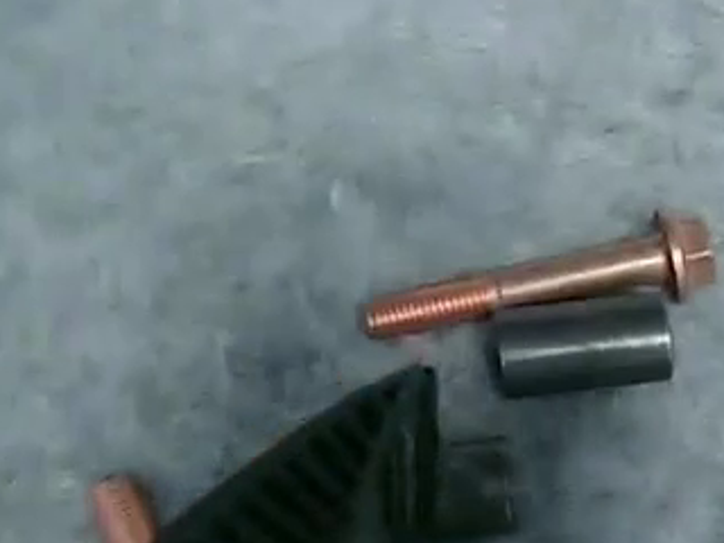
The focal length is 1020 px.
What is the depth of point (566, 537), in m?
0.186
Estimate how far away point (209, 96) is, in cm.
25.1
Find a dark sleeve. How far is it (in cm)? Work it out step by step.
Position in the image: (582, 347)
Edges: (491, 357), (671, 335)
Apparent span = sqrt((671 - 491)^2 + (357 - 335)^2) = 181 px
True span ≈ 3.5 cm
Depth = focal length * true span / apparent span = 1020 * 3.5 / 181 = 19.7 cm
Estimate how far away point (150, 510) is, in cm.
18.9
